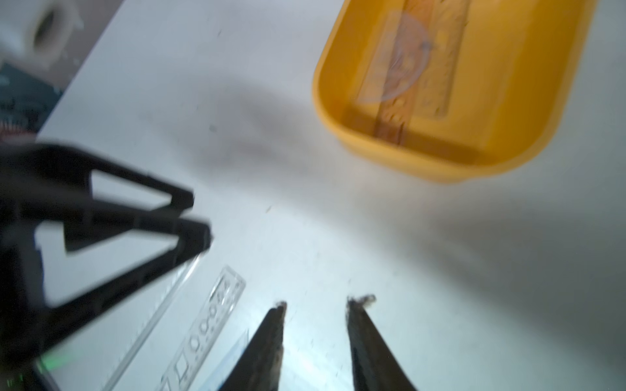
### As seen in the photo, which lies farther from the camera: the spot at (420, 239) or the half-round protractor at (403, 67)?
I think the half-round protractor at (403, 67).

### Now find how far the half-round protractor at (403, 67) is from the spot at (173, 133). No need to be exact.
Straight line: 29 centimeters.

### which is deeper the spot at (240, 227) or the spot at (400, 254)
My answer is the spot at (240, 227).

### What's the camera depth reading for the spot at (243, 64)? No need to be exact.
I'd estimate 28 centimeters.

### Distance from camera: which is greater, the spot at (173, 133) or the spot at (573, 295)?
The spot at (173, 133) sits farther back.

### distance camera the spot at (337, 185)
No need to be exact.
Estimated at 22 centimeters.

